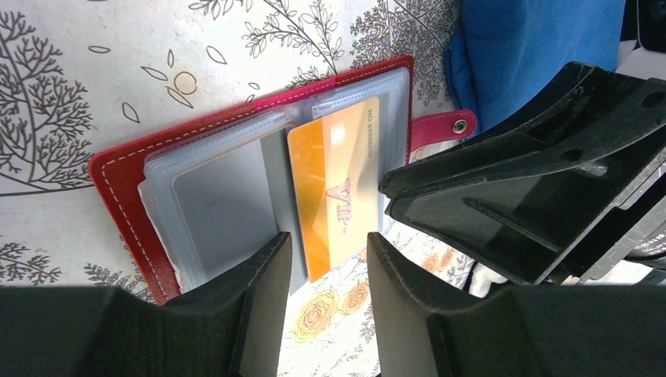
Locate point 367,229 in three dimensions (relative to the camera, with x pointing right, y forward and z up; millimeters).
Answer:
(19, 196, -22)

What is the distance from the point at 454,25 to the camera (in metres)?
0.21

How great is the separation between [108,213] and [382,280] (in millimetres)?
89

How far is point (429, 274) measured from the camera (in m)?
0.10

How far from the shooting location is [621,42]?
39.6cm

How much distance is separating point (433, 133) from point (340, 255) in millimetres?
103

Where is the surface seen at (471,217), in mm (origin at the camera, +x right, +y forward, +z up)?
(66, 163, -12)

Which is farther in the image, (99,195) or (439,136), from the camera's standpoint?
(439,136)

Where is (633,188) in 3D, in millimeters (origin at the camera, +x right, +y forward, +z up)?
(122, 137, 2)

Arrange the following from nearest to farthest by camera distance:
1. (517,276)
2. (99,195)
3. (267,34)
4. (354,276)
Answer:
(99,195) → (267,34) → (517,276) → (354,276)

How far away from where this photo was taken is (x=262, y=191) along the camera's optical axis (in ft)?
0.43

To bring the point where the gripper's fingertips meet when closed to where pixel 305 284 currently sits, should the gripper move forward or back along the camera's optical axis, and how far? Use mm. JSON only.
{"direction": "forward", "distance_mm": 46}

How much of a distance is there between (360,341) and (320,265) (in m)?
0.13

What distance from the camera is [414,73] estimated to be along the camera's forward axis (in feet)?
0.64

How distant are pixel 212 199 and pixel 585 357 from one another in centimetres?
10.8

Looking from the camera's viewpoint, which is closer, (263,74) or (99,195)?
(99,195)

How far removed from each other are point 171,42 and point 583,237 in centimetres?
19.1

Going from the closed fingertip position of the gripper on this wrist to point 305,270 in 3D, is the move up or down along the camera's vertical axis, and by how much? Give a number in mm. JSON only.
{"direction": "down", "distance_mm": 21}

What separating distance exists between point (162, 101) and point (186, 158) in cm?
2.0

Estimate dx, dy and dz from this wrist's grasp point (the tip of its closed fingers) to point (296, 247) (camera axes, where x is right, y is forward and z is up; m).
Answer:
(-0.016, 0.011, -0.007)

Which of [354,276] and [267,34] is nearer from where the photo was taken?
[267,34]

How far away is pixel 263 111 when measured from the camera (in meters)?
0.13

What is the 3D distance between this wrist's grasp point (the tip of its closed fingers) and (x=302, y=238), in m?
0.02

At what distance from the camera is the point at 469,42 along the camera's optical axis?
20.3cm

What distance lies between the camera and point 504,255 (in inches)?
6.66

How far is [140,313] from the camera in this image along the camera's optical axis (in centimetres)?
3.8

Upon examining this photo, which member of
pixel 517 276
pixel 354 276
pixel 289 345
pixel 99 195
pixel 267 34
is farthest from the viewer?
pixel 354 276
